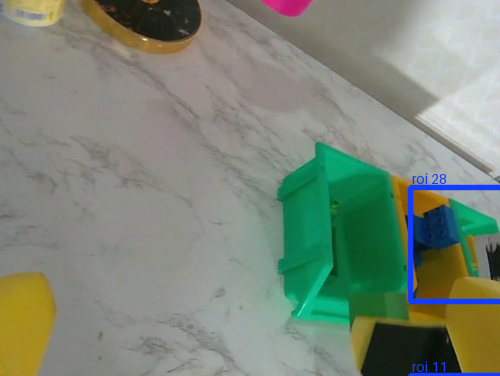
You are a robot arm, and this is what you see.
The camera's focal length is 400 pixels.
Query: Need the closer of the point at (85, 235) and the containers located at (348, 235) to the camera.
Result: The point at (85, 235).
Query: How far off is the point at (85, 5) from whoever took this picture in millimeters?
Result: 422 mm.
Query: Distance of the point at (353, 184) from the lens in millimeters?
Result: 493 mm.
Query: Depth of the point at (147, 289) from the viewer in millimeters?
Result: 347 mm.
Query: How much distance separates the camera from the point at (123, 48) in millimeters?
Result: 437 mm.
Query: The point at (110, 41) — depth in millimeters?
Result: 430 mm.
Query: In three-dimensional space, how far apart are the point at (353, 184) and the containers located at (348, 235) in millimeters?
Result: 67 mm.
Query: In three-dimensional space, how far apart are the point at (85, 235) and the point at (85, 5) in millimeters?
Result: 260 mm.
